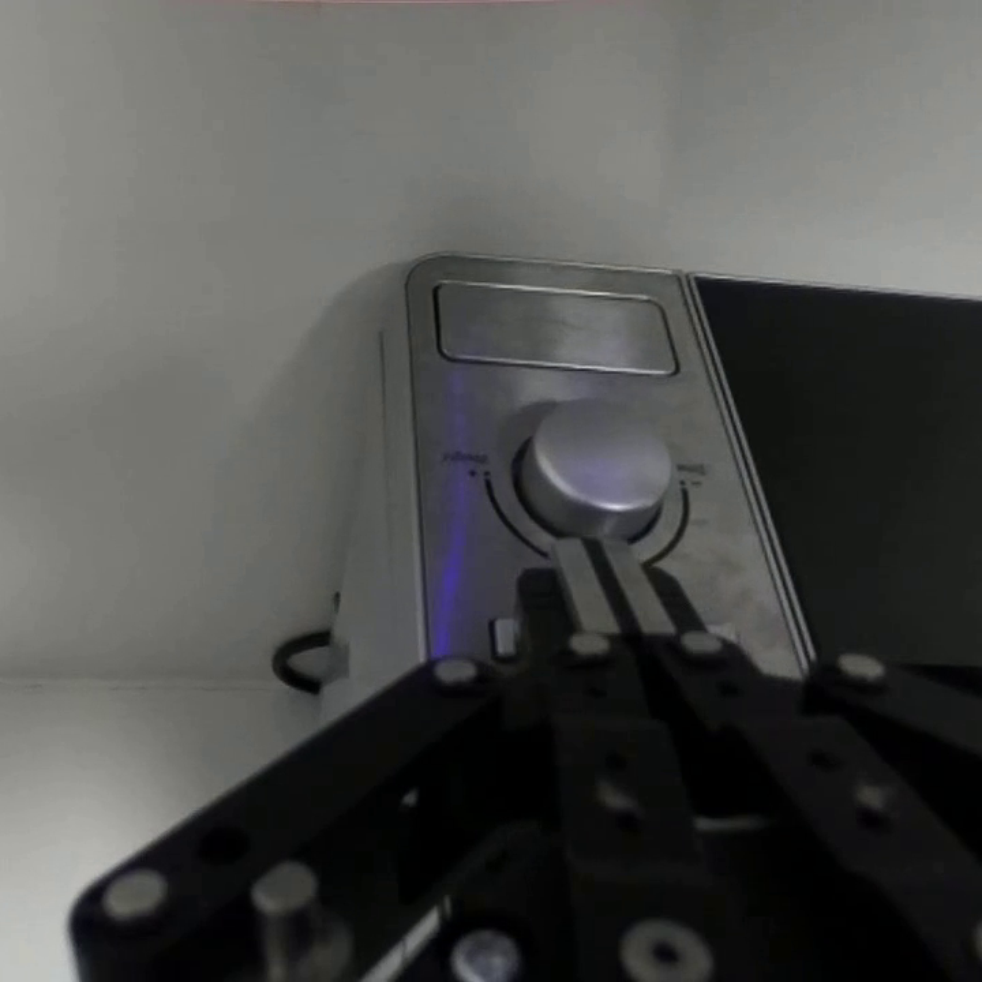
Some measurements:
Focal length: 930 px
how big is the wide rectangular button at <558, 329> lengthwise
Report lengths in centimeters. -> 5.8 cm.
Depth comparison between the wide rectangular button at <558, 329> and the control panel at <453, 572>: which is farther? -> The wide rectangular button.
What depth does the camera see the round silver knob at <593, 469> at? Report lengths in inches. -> 7.5 in.
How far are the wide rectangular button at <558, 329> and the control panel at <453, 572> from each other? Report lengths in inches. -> 3.1 in.
